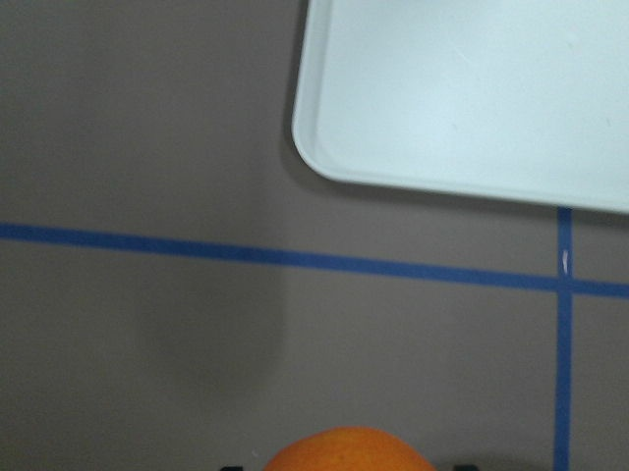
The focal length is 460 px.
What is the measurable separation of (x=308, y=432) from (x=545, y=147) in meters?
0.214

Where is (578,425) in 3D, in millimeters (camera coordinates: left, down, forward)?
(-145, 104, 251)

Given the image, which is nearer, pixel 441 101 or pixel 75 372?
pixel 75 372

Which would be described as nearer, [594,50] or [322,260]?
[322,260]

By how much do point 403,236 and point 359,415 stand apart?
3.93 inches

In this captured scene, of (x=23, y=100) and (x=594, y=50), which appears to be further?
(x=594, y=50)

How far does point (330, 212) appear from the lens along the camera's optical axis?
257 mm

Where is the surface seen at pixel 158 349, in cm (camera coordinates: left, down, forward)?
(8.2, 5.9, 24.1)

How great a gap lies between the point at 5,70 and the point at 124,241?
0.120 m

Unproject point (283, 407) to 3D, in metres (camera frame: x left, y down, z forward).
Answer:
(0.017, 0.089, 0.240)

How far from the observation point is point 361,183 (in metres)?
0.262

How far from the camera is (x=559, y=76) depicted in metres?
0.281

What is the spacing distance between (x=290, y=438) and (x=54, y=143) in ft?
0.670

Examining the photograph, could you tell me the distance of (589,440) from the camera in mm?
250

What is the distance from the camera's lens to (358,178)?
262 millimetres

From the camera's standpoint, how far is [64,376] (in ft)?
0.777

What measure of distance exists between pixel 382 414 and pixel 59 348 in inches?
6.83

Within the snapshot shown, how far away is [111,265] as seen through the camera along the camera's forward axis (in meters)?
0.246

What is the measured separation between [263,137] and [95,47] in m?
0.110

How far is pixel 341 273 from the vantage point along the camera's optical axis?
25.4 centimetres

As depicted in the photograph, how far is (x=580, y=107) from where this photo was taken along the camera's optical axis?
0.280 metres
